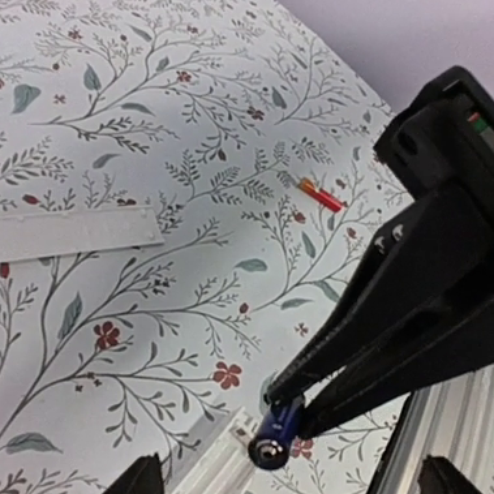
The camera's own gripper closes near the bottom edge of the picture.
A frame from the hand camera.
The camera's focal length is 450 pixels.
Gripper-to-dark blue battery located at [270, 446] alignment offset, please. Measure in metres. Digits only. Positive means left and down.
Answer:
[0.005, -0.005]
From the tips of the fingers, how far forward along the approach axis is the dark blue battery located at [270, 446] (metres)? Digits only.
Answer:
0.006
